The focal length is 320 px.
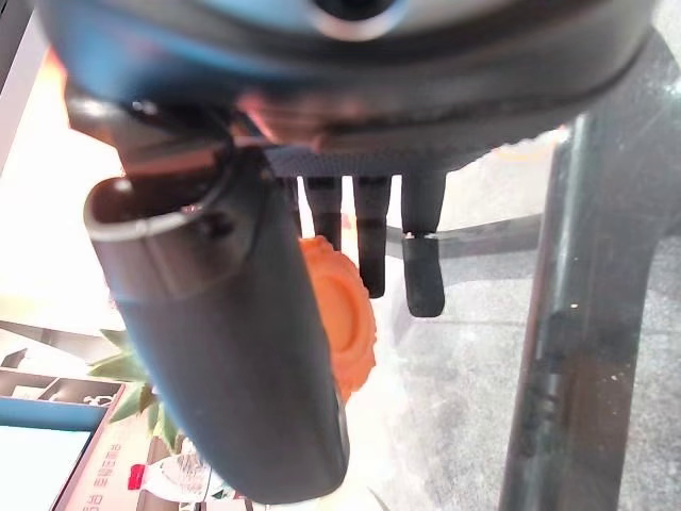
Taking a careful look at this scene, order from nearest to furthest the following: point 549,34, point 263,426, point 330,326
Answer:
point 549,34, point 263,426, point 330,326

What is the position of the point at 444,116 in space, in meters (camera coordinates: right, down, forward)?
(0.015, -0.022, 0.047)

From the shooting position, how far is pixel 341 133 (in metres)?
0.049

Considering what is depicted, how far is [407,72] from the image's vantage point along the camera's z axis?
42mm

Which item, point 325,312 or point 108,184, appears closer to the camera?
point 108,184

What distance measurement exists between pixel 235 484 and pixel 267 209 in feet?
0.188

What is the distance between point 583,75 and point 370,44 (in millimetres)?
32

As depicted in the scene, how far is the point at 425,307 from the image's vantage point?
5.41 inches

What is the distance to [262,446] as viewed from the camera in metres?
0.062

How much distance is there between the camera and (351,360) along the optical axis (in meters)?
0.123

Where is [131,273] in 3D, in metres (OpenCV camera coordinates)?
(-0.028, 0.001, 0.044)

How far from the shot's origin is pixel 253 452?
62 mm

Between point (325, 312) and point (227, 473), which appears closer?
point (227, 473)

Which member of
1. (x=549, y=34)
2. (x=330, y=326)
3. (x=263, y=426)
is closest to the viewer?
(x=549, y=34)

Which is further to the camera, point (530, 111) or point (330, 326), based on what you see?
point (330, 326)

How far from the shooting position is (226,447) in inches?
2.37

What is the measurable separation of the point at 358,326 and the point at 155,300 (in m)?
0.094

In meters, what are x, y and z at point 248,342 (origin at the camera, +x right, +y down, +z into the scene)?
(-0.015, 0.013, 0.052)

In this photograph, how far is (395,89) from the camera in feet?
0.142

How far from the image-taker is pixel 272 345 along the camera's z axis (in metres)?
0.055
